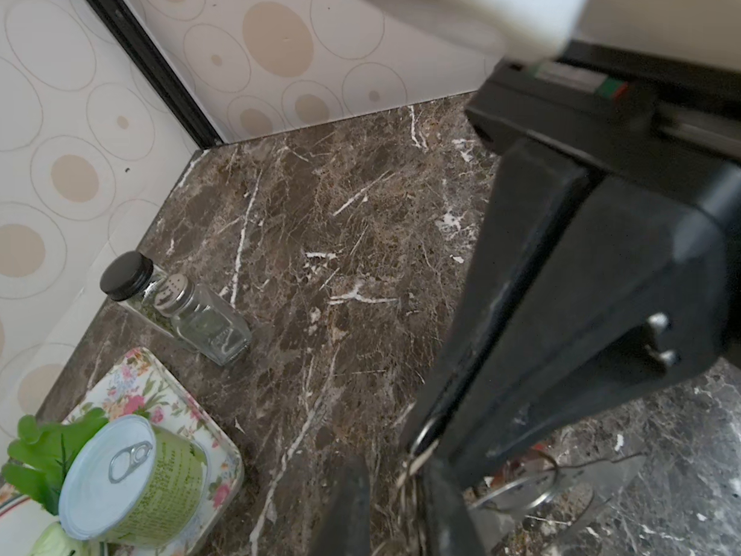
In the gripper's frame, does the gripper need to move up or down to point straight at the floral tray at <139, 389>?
down
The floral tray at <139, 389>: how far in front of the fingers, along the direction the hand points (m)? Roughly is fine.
0.25
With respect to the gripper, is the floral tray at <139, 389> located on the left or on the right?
left
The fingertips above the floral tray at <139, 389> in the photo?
no
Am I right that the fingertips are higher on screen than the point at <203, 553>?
yes
